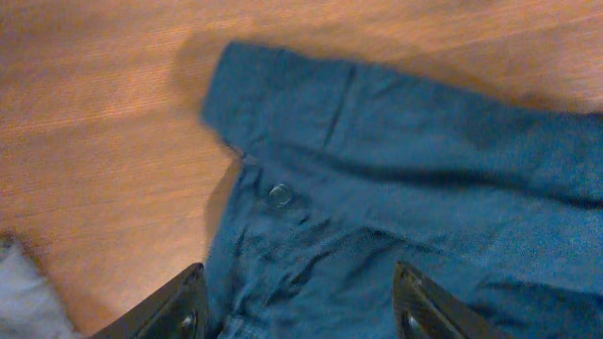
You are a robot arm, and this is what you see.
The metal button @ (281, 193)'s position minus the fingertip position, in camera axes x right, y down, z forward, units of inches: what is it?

-0.7, -0.5, 6.5

